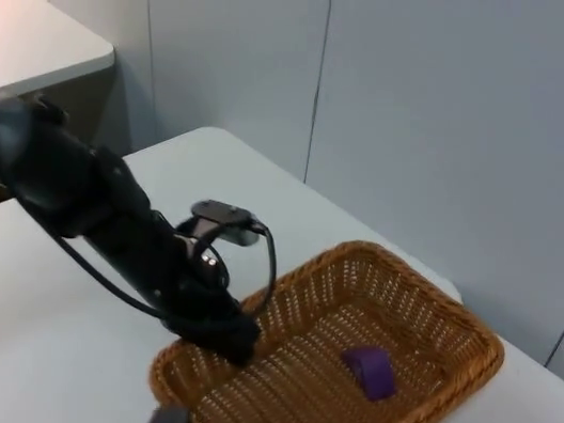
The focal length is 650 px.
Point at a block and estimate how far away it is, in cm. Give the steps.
Position in the image: (369, 372)
Endpoints: (360, 346), (386, 398)
Span in the image = √((386 − 360)² + (398 − 346)²) = 58 px
Actual span ≈ 5.9 cm
Depth = focal length × actual span / span in the image = 650 × 5.9 / 58 = 66.1 cm
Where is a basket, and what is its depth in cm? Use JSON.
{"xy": [436, 319], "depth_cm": 68.4}
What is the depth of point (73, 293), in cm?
78.6
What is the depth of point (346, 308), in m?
0.763
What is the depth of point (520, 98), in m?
0.653
